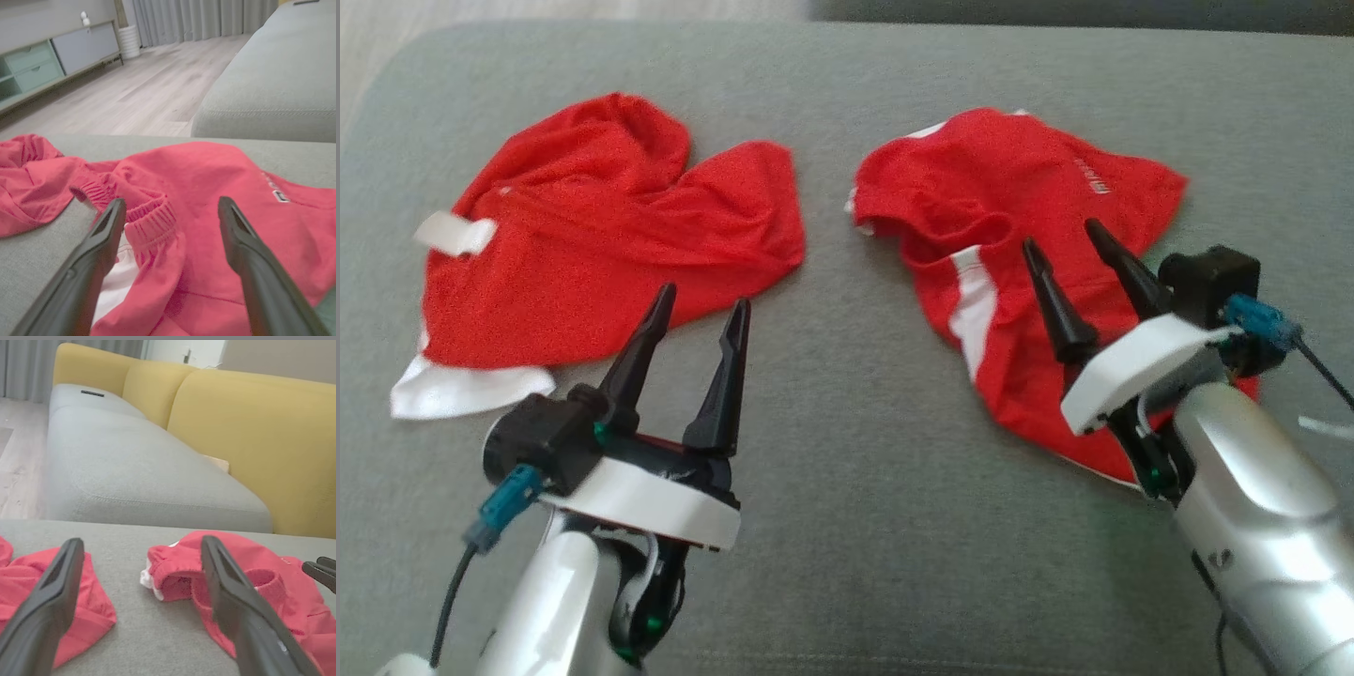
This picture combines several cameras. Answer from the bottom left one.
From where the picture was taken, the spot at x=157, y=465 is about 80.9 cm away.
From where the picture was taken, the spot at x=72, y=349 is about 253.2 cm away.
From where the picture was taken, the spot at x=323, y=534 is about 81.0 cm away.
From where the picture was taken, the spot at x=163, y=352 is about 277.5 cm away.
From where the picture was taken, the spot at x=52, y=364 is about 320.7 cm away.
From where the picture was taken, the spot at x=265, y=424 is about 97.4 cm away.
